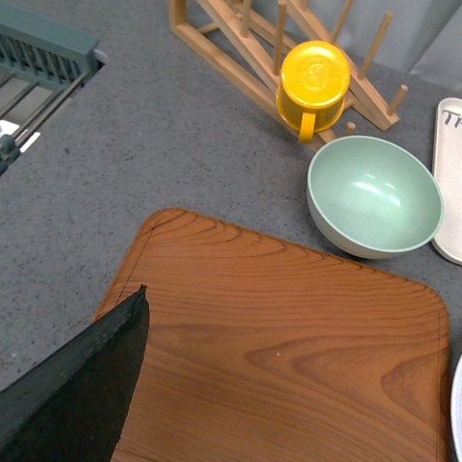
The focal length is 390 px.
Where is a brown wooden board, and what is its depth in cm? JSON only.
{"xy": [281, 385], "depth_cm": 30.7}
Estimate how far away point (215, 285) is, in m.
0.338
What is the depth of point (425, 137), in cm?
51.0
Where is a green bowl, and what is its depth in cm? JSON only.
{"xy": [375, 195], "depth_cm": 42.2}
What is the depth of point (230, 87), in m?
0.495
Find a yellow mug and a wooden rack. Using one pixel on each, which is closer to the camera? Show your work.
Yellow mug: at (314, 85), depth ≈ 36.3 cm
Wooden rack: at (243, 43), depth ≈ 43.6 cm
Compare the depths: 36.3 < 43.6
Closer: yellow mug
